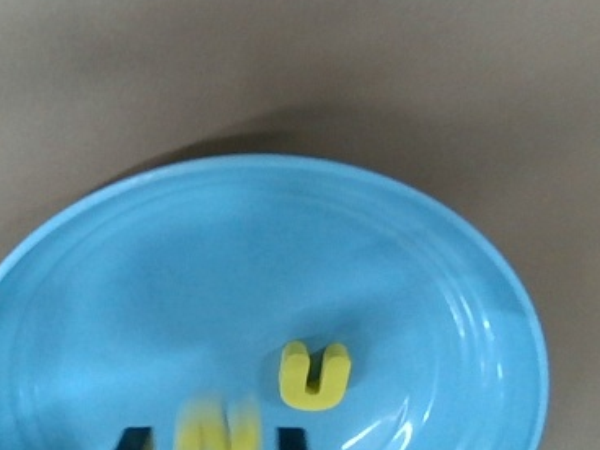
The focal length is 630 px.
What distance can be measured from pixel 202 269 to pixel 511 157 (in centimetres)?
10.4

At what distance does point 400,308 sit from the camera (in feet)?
0.703

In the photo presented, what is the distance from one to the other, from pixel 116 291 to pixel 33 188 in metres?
0.041

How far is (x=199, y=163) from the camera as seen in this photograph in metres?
0.166

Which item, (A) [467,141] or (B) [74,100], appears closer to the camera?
(B) [74,100]

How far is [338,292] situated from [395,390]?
4.6cm

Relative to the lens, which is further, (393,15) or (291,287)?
(291,287)

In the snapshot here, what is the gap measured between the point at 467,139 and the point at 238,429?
128mm

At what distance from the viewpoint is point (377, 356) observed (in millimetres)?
222

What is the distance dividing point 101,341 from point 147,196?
5.9 centimetres

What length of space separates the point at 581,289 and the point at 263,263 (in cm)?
11.4

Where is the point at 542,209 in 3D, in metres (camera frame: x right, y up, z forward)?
(0.079, 0.005, 0.214)

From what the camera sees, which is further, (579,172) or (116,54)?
(579,172)

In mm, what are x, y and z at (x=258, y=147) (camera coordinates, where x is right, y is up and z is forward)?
(-13, 24, 192)

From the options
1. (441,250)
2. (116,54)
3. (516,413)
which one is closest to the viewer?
(116,54)

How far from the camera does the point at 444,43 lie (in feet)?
0.615

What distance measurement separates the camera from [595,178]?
212mm

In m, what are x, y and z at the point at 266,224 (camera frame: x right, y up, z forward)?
(-0.011, 0.000, 0.196)

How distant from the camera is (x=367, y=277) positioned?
0.208 meters

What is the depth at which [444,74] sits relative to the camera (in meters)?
0.191

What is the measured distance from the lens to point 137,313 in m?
0.204

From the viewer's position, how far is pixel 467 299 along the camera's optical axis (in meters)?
0.210

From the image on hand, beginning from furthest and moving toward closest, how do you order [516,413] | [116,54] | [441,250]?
[516,413] → [441,250] → [116,54]
